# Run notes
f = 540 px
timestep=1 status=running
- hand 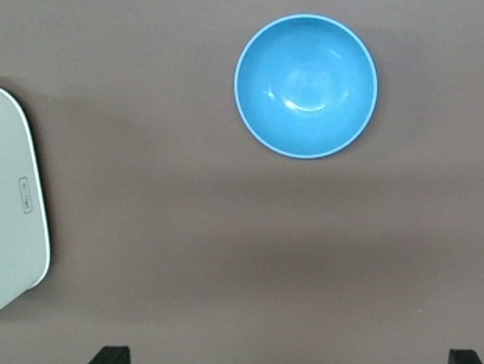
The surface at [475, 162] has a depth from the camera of 53 cm.
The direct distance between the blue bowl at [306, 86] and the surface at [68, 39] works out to 25 cm.
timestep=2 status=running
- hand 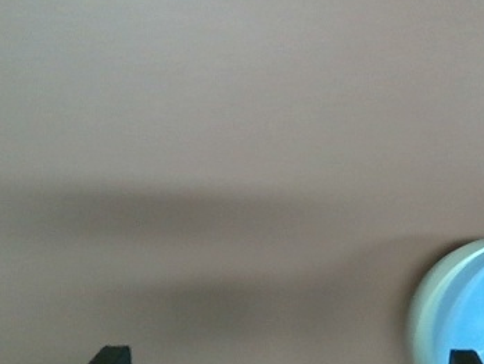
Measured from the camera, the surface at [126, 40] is 35 cm away.
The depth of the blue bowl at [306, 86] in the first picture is 54 cm.
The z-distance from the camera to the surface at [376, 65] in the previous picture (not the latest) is 53 cm.
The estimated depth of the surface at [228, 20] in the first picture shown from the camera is 55 cm.
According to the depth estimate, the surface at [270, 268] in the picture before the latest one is 61 cm from the camera.
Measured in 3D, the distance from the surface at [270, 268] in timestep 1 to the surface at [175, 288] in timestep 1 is 11 cm.
